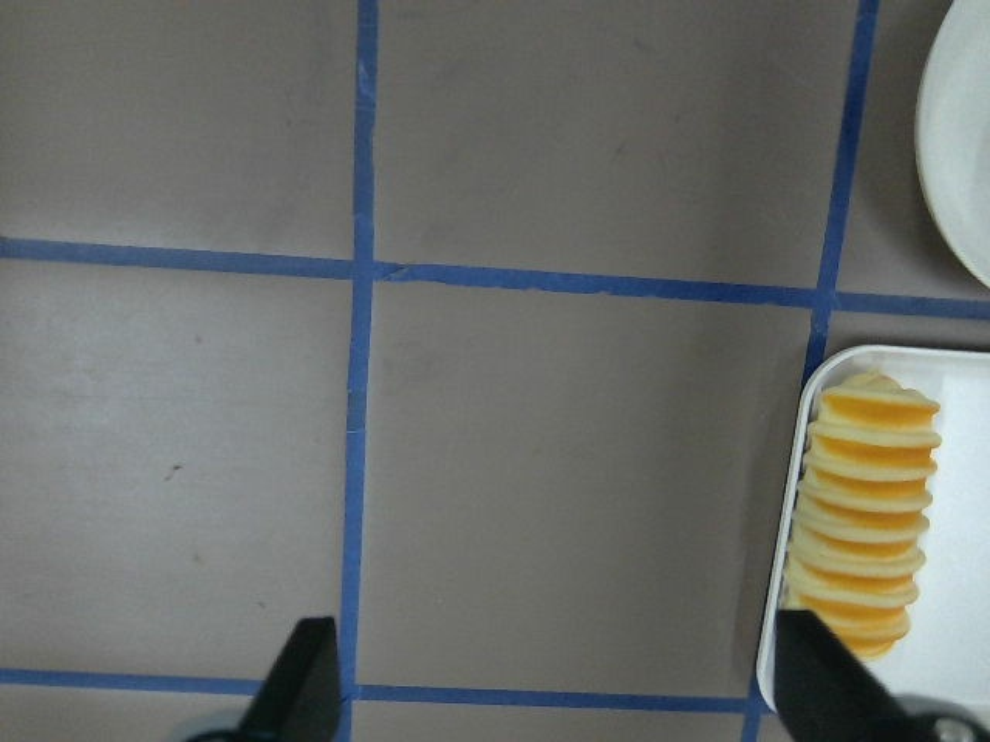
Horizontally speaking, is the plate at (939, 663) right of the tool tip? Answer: yep
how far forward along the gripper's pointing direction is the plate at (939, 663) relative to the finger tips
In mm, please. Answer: 246 mm
